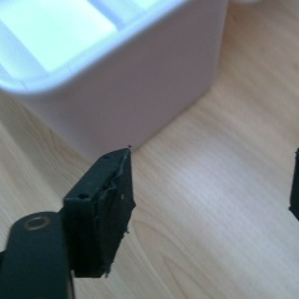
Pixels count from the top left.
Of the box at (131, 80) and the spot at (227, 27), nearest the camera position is the box at (131, 80).
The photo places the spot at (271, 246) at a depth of 8.2 inches.
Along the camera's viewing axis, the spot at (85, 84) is 5.9 inches out.
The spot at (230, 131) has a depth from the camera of 9.8 inches.
